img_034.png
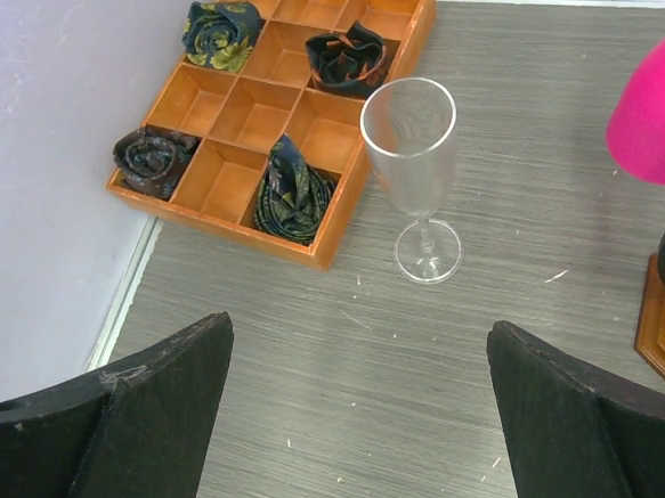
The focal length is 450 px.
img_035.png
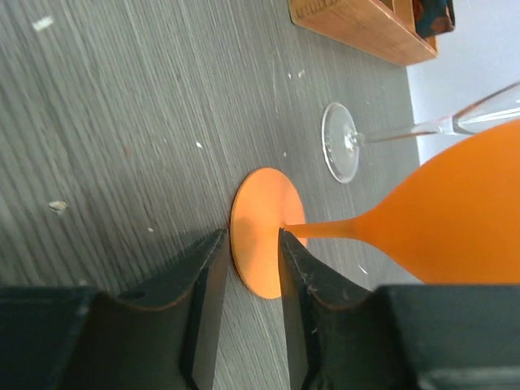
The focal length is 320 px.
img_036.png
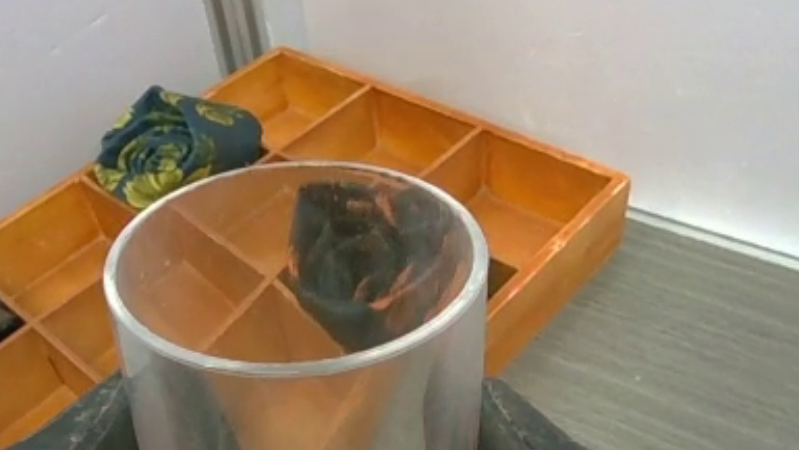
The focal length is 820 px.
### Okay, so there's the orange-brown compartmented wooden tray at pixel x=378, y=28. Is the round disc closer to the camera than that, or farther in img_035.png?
closer

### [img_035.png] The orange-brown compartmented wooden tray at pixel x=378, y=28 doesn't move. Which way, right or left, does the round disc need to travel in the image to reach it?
right

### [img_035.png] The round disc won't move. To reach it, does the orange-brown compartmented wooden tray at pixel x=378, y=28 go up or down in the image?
down

